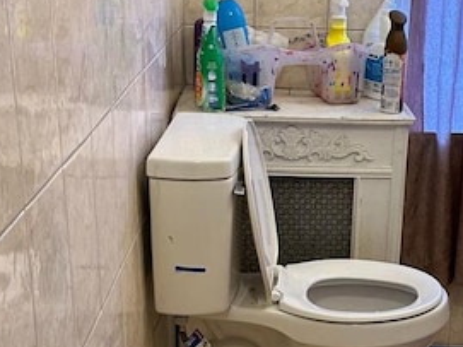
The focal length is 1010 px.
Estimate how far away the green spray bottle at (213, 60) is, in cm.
270.3
